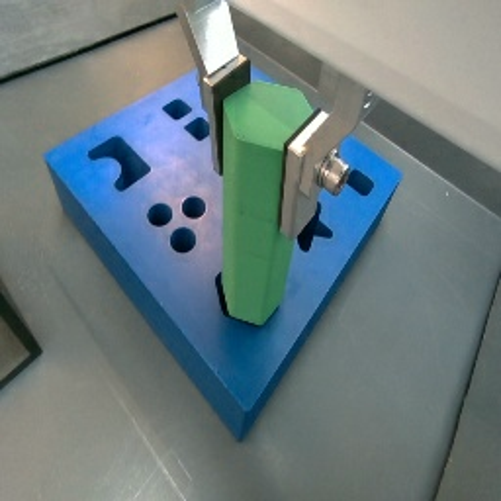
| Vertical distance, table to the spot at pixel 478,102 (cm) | 19.7 |
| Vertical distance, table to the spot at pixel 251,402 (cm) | 5.0 |
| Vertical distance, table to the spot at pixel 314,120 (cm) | 15.8 |
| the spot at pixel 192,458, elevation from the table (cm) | 0.0 |
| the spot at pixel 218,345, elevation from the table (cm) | 5.0 |
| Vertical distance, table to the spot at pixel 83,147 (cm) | 5.0 |
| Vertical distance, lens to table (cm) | 22.4 |
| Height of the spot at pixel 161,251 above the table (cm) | 5.0 |
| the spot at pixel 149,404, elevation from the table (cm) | 0.0 |
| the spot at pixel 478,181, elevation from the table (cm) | 1.7 |
